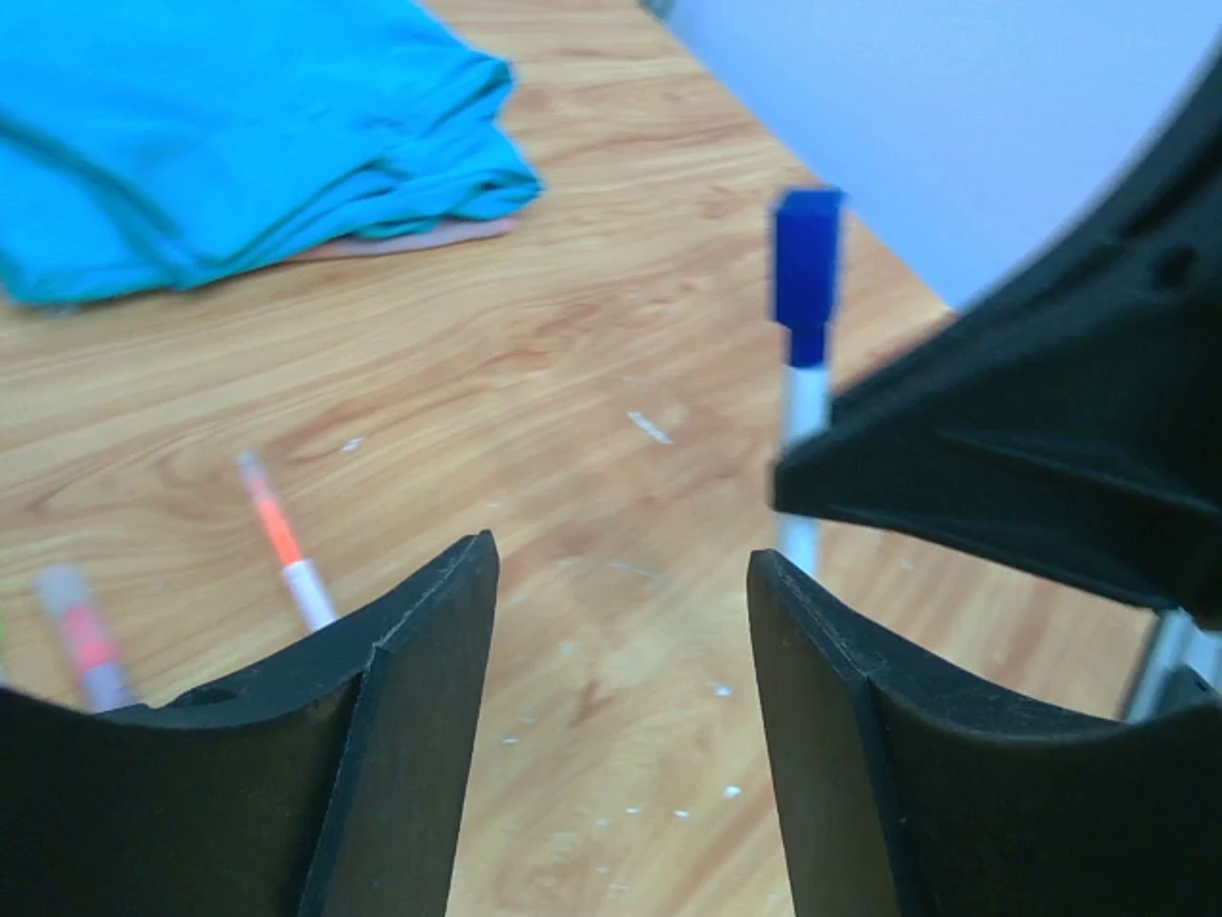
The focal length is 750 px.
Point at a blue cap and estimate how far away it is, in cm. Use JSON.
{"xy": [804, 230], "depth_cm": 12.9}
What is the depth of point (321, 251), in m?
0.371
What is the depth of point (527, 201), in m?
0.437
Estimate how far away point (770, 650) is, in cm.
12.4
